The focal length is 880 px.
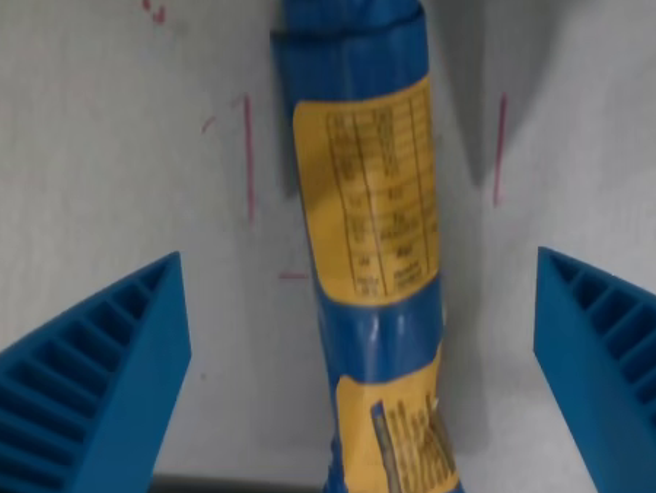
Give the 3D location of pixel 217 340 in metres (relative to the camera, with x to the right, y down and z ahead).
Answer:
(-0.031, 0.027, 0.250)

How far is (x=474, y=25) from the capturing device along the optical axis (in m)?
0.215

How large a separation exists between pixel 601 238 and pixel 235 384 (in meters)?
0.111

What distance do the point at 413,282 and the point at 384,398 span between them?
0.107 ft

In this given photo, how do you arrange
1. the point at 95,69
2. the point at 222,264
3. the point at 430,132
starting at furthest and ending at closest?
the point at 222,264 → the point at 95,69 → the point at 430,132

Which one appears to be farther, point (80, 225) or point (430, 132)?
point (80, 225)

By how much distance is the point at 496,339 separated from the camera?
9.86 inches

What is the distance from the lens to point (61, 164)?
23.0cm

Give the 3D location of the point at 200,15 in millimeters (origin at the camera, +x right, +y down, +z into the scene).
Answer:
(-30, -55, 215)

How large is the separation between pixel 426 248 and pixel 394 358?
0.094ft

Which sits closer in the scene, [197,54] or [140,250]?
[197,54]

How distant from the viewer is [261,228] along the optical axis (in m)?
0.237

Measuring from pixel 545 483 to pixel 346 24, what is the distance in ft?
0.526

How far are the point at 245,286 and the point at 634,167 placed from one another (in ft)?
0.358

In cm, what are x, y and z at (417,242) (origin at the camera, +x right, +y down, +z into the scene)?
(2.1, -0.1, 20.3)

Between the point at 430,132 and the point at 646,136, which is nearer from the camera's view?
the point at 430,132

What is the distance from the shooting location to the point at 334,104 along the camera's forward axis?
189mm

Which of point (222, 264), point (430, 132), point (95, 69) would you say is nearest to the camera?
point (430, 132)

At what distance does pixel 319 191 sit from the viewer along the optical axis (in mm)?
200

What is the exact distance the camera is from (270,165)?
0.230 meters

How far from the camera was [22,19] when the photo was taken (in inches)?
8.48

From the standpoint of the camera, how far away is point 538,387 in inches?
10.10

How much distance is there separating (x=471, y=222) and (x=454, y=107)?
3.2cm
